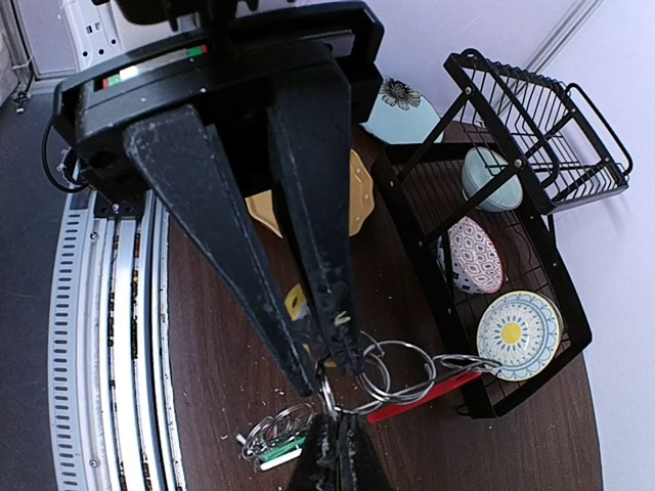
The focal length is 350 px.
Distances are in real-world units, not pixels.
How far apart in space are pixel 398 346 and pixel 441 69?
553 mm

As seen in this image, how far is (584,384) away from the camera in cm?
51.1

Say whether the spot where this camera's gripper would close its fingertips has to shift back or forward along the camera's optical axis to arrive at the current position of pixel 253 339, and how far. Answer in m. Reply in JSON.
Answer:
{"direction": "forward", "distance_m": 0.295}

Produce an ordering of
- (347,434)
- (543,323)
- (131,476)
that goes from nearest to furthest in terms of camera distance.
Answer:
(347,434)
(131,476)
(543,323)

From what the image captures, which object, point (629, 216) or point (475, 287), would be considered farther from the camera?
point (629, 216)

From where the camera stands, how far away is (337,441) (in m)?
0.078

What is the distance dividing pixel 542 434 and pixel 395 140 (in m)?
0.569

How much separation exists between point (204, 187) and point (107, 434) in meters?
0.378

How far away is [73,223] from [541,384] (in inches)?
26.18

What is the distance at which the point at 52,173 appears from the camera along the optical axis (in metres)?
0.381

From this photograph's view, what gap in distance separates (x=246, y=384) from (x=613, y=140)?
713 millimetres

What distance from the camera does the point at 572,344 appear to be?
1.635ft

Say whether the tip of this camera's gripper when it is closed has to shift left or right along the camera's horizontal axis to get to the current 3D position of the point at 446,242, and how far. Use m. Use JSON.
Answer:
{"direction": "right", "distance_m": 0.139}

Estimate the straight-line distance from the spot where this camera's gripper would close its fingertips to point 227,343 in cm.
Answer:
31.5

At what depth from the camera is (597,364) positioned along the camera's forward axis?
1.668 feet

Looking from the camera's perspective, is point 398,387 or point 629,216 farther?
point 629,216

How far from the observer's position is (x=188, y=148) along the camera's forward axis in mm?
70

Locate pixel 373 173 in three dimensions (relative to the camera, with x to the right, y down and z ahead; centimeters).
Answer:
(6.3, -10.6, 52.2)

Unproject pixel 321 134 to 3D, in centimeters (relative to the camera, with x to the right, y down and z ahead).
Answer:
(-0.2, -2.6, 8.0)

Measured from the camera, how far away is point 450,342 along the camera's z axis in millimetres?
428

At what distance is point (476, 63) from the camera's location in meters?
0.318

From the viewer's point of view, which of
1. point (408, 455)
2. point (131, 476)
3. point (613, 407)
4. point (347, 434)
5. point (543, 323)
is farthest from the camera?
point (613, 407)

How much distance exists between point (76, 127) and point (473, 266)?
0.504 metres

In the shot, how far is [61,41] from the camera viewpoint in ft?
1.293

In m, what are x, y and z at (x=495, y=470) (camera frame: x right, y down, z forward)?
(0.240, 0.334, 0.395)

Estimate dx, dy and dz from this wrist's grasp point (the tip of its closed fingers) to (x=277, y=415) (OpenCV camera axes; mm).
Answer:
(-63, 140, 263)

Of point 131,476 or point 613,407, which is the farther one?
point 613,407
